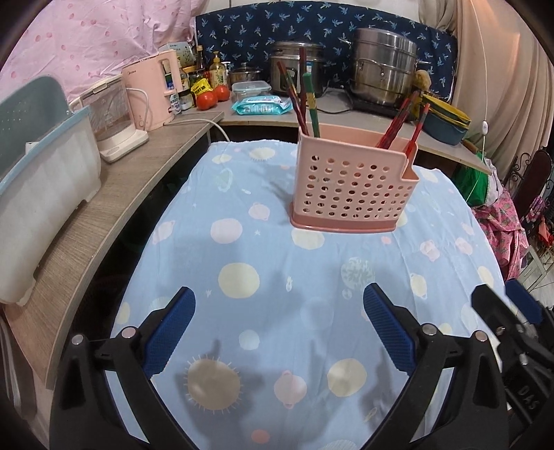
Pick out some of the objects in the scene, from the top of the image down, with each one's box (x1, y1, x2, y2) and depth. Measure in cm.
red chopstick: [300, 46, 307, 122], 19.2 cm
pink electric kettle: [122, 50, 183, 131], 45.5 cm
red chopstick: [277, 61, 309, 135], 23.5 cm
green chopstick: [303, 73, 320, 138], 16.8 cm
clear plastic container: [232, 81, 271, 101], 67.9 cm
red tomato: [214, 85, 231, 101], 75.2 cm
red tomato: [196, 91, 214, 110], 67.9 cm
red chopstick: [376, 91, 419, 149], 26.2 cm
blue wet wipes pack: [232, 96, 292, 115], 61.6 cm
pink plastic utensil holder: [291, 124, 419, 233], 26.3 cm

